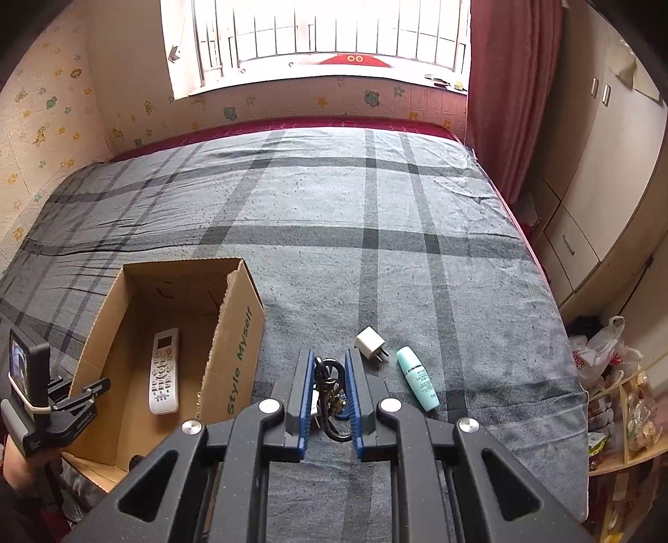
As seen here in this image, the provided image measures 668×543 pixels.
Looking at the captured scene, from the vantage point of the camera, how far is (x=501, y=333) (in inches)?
12.84

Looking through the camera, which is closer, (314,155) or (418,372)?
(418,372)

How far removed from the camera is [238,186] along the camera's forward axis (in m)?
0.585

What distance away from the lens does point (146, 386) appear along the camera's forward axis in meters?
0.294

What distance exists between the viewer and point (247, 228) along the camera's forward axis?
1.592 ft

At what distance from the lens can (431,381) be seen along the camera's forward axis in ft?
0.978

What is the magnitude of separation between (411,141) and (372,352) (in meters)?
0.717

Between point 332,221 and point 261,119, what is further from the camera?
point 261,119

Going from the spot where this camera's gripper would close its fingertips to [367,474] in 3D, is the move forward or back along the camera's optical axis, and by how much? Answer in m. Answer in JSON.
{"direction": "forward", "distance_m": 0.103}

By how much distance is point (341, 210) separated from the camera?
50.7 centimetres

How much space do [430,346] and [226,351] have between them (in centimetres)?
25.7

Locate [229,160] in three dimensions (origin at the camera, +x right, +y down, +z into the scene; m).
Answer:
(-0.306, -0.398, 0.674)

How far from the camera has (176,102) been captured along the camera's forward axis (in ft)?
3.004

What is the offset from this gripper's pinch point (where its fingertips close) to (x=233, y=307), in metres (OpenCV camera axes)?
(-0.101, -0.019, 0.125)

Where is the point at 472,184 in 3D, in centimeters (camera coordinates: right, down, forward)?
(37.8, -27.9, 56.3)

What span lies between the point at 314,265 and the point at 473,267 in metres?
0.283

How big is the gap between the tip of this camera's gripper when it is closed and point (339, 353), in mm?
207

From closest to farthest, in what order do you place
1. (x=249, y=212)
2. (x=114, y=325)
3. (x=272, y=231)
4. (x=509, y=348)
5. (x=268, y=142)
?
(x=114, y=325)
(x=509, y=348)
(x=272, y=231)
(x=249, y=212)
(x=268, y=142)

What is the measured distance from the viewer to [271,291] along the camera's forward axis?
1.273ft

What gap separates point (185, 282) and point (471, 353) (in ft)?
1.344

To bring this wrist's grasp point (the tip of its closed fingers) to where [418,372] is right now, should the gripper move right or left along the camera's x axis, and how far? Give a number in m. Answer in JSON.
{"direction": "right", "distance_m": 0.106}

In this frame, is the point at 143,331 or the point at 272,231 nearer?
the point at 143,331

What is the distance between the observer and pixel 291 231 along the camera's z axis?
475 mm

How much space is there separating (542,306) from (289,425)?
18.44 inches

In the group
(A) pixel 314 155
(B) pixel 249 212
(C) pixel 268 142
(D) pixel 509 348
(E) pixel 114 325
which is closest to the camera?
(E) pixel 114 325

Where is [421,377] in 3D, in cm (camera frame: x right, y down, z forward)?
(11.0, 10.5, 28.3)

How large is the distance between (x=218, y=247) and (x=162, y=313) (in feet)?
0.544
